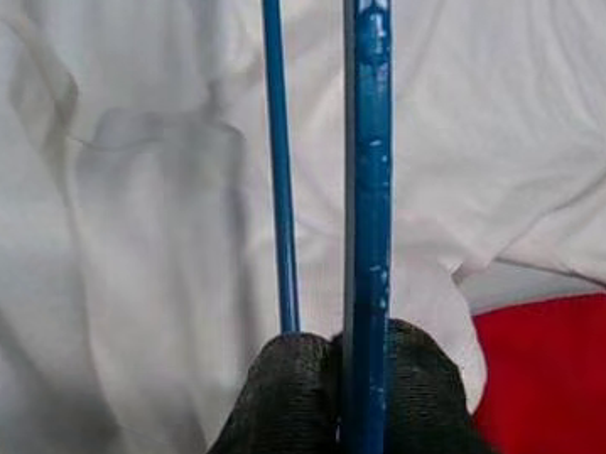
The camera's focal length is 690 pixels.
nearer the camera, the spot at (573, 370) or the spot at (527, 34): The spot at (573, 370).
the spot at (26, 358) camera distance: 12.8 cm.
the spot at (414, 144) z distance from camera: 22.9 cm.
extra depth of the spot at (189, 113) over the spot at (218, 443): 10.1 cm.
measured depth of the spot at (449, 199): 24.1 cm.
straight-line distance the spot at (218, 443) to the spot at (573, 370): 20.6 cm.
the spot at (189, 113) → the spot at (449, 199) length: 10.7 cm.
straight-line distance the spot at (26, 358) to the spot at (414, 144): 14.5 cm.
